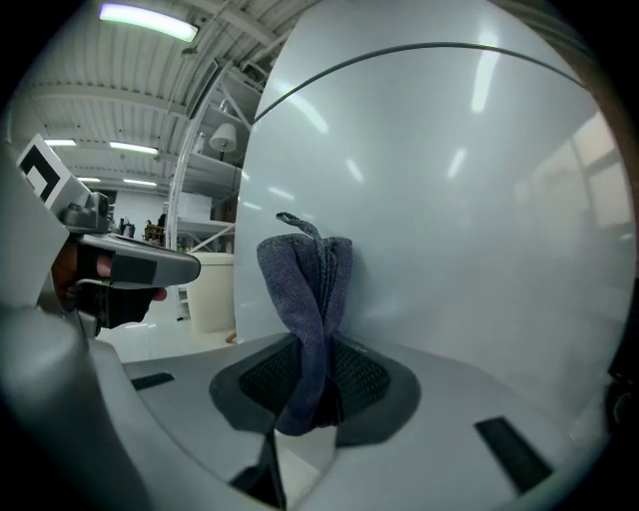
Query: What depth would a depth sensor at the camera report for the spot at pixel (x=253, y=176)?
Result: 7.5 inches
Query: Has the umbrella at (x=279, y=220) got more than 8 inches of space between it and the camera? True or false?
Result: I can't find the umbrella in this picture.
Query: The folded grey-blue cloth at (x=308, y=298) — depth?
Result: 3.8 inches
